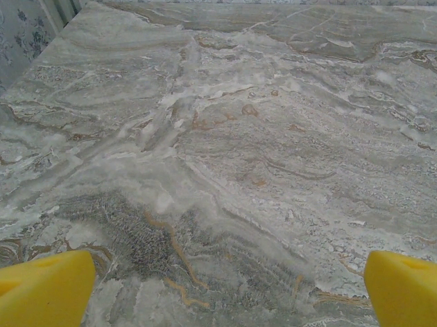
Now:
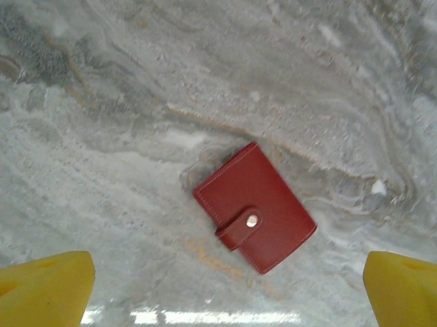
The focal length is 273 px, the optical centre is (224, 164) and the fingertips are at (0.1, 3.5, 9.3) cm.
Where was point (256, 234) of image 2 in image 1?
out of view
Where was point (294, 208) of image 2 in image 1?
out of view
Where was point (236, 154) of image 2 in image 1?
out of view
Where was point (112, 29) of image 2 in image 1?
[224, 193]
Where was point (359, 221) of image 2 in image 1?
out of view
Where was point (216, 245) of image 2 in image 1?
out of view
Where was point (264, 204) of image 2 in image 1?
out of view
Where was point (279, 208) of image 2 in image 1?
out of view
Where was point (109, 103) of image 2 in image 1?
[228, 296]
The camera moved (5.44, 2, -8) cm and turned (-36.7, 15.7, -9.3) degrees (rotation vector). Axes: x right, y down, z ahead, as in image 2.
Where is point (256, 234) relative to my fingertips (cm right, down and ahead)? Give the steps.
Same point in image 1: out of view, so can't triangulate
Estimated depth ≈ 24.8 cm
Right of the camera = (x − centre x) × depth ÷ focal length = (256 − 224) × 24.8 ÷ 273 = 2.9 cm
Down from the camera = (y − centre y) × depth ÷ focal length = (234 − 164) × 24.8 ÷ 273 = 6.4 cm
Offset = (right, down, depth) − fingertips = (2.9, 6.4, 24.8) − (0.1, 3.5, 9.3) = (2.8, 2.9, 15.5) cm
Between the fingers? no
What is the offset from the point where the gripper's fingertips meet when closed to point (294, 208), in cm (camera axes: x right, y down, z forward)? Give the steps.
Same point in image 1: out of view, so can't triangulate
Estimated depth ≈ 25.6 cm
Right of the camera = (x − centre x) × depth ÷ focal length = (294 − 224) × 25.6 ÷ 273 = 6.6 cm
Down from the camera = (y − centre y) × depth ÷ focal length = (208 − 164) × 25.6 ÷ 273 = 4.1 cm
Offset = (right, down, depth) − fingertips = (6.6, 4.1, 25.6) − (0.1, 3.5, 9.3) = (6.5, 0.6, 16.3) cm
Between the fingers? no
